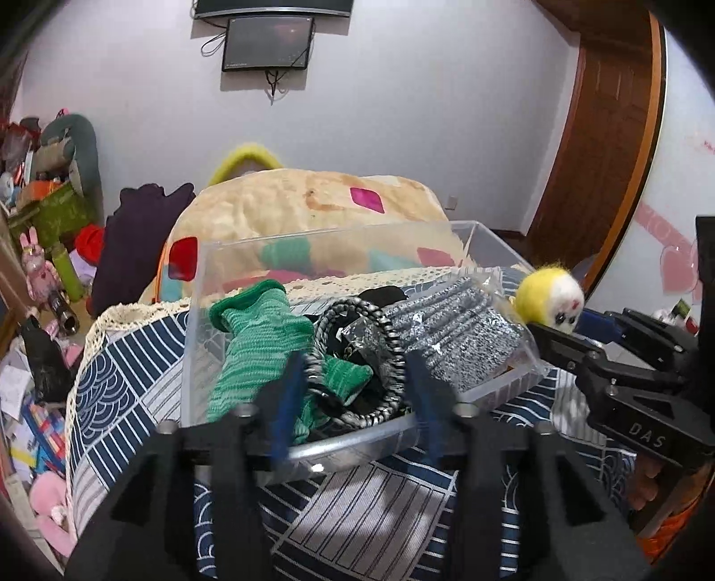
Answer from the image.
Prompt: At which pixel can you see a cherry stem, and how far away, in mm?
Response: I don't see any cherry stem in this image.

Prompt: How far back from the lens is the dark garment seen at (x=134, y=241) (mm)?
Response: 450 millimetres from the camera.

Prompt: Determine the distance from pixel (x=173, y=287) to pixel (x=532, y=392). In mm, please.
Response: Just about 563 millimetres.

